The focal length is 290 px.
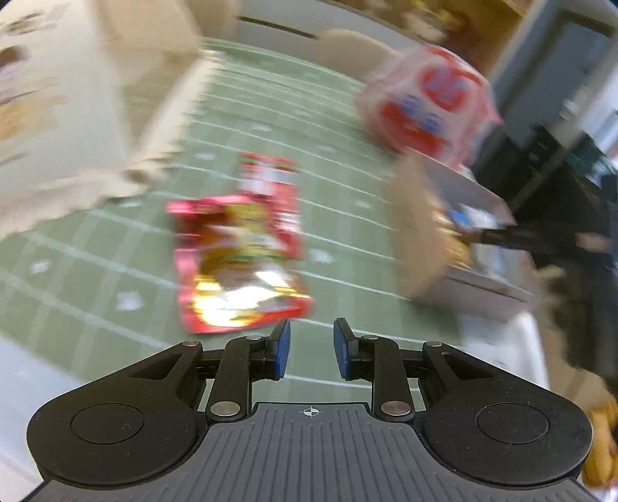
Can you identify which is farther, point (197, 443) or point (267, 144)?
point (267, 144)

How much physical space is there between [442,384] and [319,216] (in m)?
0.260

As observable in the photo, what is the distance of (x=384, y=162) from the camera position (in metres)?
0.442

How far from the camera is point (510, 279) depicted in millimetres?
352

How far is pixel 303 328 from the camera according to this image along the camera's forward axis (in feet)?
0.760

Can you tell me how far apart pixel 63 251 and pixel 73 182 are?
77mm

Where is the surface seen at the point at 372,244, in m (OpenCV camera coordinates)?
(0.070, -0.012, 0.319)

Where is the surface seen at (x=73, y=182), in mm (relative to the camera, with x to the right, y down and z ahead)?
(-237, -72, 210)

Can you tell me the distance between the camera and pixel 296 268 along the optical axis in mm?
265

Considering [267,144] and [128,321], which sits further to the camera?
[267,144]

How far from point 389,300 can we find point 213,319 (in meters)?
0.170

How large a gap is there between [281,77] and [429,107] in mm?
317

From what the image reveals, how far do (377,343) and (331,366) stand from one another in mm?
135

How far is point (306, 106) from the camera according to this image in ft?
1.555

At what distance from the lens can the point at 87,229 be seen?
20.5 centimetres

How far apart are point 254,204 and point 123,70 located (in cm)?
42.7

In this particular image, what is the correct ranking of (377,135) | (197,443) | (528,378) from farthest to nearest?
(377,135)
(528,378)
(197,443)

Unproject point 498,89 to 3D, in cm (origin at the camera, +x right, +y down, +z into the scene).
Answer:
(201.9, -177.8, 222.9)

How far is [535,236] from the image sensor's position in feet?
0.659

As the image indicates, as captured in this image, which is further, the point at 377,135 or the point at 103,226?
the point at 377,135

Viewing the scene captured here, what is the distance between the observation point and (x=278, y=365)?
96 mm

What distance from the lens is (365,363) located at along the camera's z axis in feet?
0.321

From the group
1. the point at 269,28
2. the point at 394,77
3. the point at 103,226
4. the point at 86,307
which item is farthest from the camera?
the point at 269,28
